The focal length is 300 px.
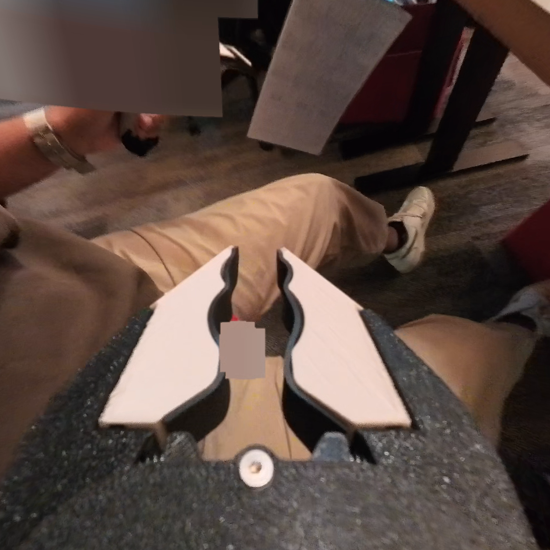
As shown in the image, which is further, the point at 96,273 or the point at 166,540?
the point at 96,273

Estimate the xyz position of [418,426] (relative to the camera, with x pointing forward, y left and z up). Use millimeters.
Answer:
(64, -30, -32)

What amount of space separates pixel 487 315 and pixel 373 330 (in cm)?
93.9

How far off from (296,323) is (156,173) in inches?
56.14

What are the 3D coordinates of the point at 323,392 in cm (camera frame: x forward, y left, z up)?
(7.0, -1.1, -2.8)

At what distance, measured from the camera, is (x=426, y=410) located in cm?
6.6

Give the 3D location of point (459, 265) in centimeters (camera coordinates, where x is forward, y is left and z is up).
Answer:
(92.1, -55.6, 2.8)

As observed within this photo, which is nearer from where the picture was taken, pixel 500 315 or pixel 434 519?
pixel 434 519

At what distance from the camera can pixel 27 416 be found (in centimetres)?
16.5

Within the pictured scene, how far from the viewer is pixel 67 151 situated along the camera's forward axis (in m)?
0.305

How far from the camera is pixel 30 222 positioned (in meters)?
0.233

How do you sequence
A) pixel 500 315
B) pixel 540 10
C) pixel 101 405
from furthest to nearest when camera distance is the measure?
pixel 500 315, pixel 540 10, pixel 101 405

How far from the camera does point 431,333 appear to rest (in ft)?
1.299

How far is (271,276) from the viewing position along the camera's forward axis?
43.8 cm

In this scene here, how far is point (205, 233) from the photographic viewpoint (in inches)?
16.72

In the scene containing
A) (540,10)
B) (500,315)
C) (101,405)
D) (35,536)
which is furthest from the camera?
(500,315)

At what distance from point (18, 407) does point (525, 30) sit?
17.00 inches

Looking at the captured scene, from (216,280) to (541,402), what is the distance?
952mm

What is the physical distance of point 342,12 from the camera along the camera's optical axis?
743mm

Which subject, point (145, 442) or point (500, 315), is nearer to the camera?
point (145, 442)

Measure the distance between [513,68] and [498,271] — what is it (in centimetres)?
99.2

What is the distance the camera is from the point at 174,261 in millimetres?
398

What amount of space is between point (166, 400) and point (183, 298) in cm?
3.9
